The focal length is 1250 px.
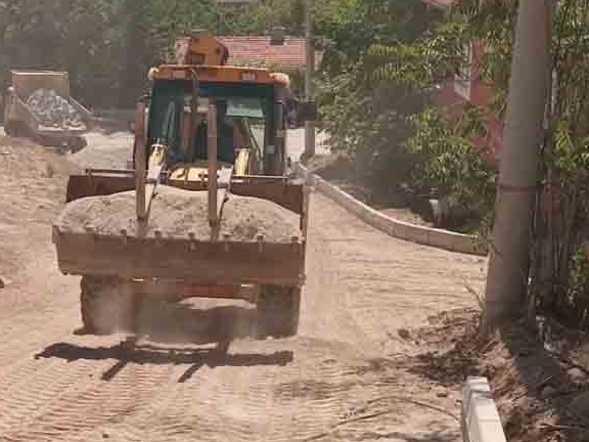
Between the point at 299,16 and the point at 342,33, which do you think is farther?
the point at 299,16

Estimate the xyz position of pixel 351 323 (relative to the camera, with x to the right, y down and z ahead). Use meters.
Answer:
(0.62, 1.13, 13.87)

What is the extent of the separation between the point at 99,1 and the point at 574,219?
149 feet

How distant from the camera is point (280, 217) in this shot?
474 inches

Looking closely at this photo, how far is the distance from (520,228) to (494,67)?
5.58ft

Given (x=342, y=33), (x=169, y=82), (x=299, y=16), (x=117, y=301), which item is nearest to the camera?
(x=117, y=301)

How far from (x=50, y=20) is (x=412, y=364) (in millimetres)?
44753

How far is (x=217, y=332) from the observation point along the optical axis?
514 inches

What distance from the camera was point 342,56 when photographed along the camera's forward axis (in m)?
34.9

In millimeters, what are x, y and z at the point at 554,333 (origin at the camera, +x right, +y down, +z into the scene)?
(2157, 933, 10647)

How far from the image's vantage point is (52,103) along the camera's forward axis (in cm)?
4184

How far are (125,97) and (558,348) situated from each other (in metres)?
46.1

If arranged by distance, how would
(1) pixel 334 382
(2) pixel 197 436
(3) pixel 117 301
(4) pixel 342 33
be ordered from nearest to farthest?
(2) pixel 197 436 → (1) pixel 334 382 → (3) pixel 117 301 → (4) pixel 342 33

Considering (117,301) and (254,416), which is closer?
(254,416)

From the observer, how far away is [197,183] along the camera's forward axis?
13.6 meters

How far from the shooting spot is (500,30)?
11518mm

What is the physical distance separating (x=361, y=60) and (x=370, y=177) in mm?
5775

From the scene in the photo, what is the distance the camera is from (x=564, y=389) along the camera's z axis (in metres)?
8.97

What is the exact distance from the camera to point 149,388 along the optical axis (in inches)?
398

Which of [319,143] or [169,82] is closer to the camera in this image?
[169,82]

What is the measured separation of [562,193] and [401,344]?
254 cm

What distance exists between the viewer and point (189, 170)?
14215 mm

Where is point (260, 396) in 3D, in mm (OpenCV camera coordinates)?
(-274, 1397, 9978)
